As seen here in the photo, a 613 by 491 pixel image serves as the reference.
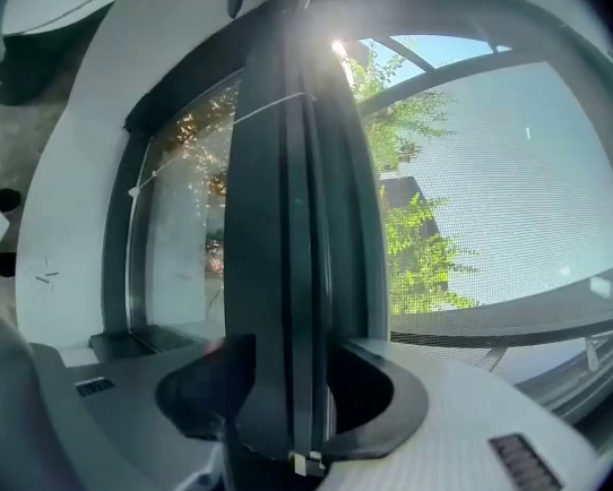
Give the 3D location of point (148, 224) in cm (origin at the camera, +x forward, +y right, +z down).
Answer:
(37.8, -45.2, -6.5)

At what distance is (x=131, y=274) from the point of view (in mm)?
370

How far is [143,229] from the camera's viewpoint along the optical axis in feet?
1.26

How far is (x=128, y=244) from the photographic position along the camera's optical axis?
38.5 centimetres

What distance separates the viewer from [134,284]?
36.4cm

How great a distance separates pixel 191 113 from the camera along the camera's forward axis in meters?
0.38

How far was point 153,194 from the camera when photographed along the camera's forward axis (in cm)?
39.1

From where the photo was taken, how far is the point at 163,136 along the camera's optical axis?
42.0cm

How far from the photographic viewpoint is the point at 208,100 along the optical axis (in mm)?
364

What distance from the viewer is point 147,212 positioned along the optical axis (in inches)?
15.27
